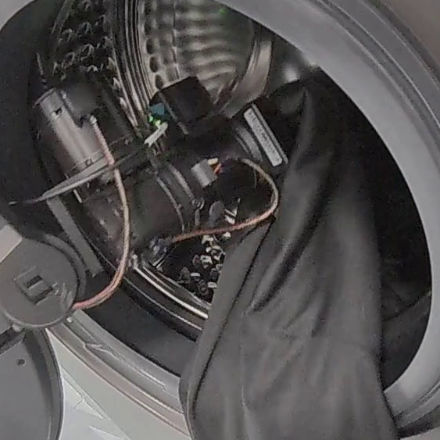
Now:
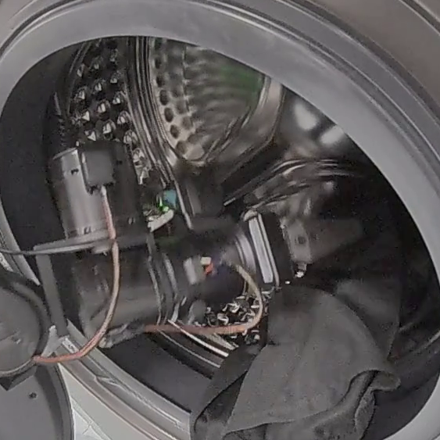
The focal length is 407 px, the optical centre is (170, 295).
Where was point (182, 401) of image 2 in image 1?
[171, 365]
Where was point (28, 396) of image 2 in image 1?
[16, 363]
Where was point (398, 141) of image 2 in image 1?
[379, 76]
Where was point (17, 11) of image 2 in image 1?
out of view
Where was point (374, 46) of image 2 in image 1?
out of view
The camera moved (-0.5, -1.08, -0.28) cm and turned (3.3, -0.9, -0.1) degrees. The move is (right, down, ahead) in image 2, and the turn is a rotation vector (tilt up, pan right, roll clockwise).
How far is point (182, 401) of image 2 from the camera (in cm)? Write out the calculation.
Match in image 1: (171, 365)
Lens distortion: small
Without the rotation = (171, 365) rotated by (-3.3, 0.9, 0.1) degrees = (177, 389)
Disparity in y = 389 − 401 = -12 px
Pixels from centre = 389 − 295 = 94 px
Depth = (focal length × move down − pixels from centre × move ahead) ÷ disparity = (407 × (-1.08) − 94 × (-0.28)) ÷ (-12) = (-439.56 − (-26.32)) ÷ (-12) = -413.24 ÷ (-12) = 34.4 cm
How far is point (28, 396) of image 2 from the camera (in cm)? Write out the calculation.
Match in image 1: (16, 363)
Lens distortion: too large to triangulate
Estimated depth ≈ 37.6 cm
